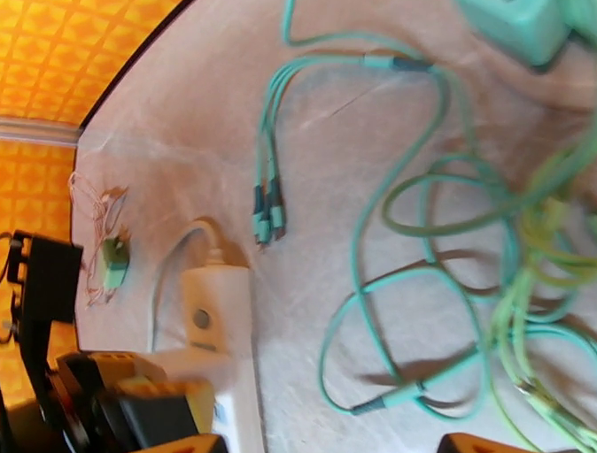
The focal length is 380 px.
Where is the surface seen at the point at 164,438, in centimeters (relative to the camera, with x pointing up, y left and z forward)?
(-10.4, 7.0, 15.5)

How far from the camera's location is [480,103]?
16.0 cm

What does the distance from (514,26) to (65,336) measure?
77.1 centimetres

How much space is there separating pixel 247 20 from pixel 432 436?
0.339 m

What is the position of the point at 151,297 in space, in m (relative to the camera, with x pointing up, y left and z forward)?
(-0.070, 0.152, 0.358)

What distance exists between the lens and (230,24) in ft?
1.004

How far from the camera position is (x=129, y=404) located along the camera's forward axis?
5.76 inches

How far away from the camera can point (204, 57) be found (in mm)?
328

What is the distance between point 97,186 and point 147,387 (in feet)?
1.424

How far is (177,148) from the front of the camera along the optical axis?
0.339 m

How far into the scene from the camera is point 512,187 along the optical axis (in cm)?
14.9

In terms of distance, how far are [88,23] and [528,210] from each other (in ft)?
1.807

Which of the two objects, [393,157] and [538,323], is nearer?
[538,323]

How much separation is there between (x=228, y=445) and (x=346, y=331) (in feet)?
0.418

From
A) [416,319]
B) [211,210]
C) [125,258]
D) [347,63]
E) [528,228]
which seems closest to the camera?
[528,228]

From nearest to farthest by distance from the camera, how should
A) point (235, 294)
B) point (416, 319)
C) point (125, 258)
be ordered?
point (416, 319)
point (235, 294)
point (125, 258)

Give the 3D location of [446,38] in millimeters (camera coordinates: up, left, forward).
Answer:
(105, -78, 172)

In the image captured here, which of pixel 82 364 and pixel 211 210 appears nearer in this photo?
pixel 82 364

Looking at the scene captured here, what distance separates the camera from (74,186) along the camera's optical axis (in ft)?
2.028

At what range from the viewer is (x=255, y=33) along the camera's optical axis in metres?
0.279

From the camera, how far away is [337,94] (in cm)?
21.9

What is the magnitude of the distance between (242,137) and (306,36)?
89 millimetres

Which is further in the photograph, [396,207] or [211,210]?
[211,210]
